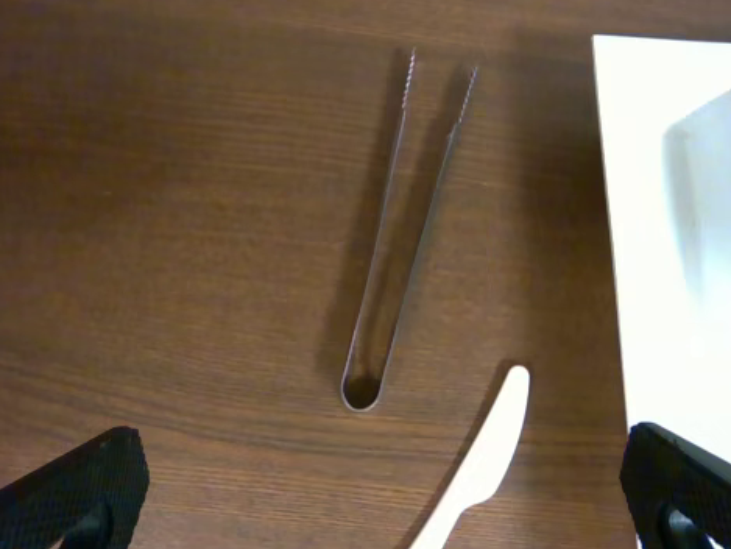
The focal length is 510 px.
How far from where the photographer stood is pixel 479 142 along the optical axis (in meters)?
0.32

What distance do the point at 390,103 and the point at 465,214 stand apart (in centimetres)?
8.9

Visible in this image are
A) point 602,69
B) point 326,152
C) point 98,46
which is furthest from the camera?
point 98,46

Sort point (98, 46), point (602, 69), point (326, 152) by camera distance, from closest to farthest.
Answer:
point (602, 69), point (326, 152), point (98, 46)

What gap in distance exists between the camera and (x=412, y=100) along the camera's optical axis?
33.1 cm

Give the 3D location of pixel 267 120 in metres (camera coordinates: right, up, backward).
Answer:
(-0.063, 0.099, -0.328)

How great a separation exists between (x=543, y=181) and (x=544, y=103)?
57mm

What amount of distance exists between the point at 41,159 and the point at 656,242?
1.258 ft

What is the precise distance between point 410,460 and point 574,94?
257mm

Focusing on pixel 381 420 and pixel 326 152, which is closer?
pixel 381 420

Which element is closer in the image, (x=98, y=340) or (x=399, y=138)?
(x=98, y=340)

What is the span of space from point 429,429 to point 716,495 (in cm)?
21.7

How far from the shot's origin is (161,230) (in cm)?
30.9

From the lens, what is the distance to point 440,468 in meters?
0.27

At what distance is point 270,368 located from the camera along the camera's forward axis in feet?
0.94

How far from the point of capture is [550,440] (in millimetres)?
275

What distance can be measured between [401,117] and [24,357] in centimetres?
26.3

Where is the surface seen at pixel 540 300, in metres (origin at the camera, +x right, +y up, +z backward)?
(0.104, -0.015, -0.296)

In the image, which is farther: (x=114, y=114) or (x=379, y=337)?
(x=114, y=114)

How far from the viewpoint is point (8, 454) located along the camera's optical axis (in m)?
0.28

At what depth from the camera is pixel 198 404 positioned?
0.927ft

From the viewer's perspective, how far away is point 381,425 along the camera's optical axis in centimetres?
27.9

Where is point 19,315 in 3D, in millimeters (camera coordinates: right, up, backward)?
(-198, -24, -296)
